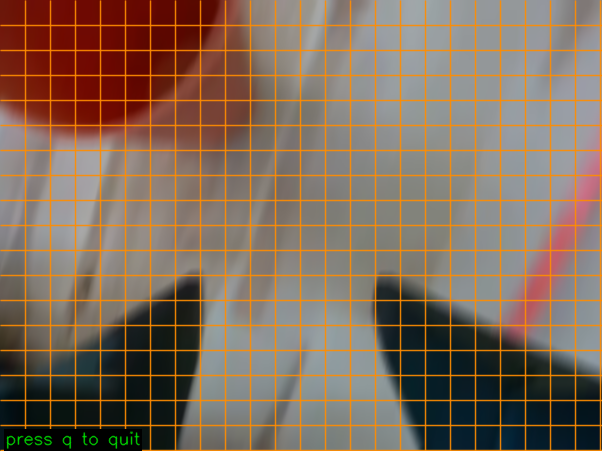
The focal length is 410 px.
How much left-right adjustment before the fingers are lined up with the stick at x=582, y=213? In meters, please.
right by 0.145 meters

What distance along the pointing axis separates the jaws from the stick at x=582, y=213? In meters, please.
around 0.088 meters

